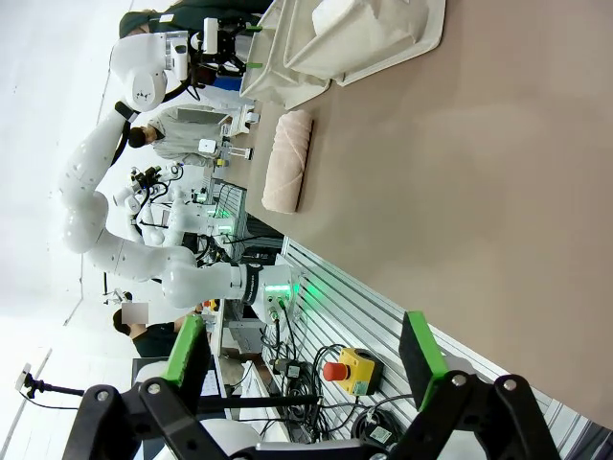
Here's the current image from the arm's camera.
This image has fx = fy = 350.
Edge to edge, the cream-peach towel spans 3 inches.
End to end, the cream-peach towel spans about 8 inches.
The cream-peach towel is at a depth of 27 inches.
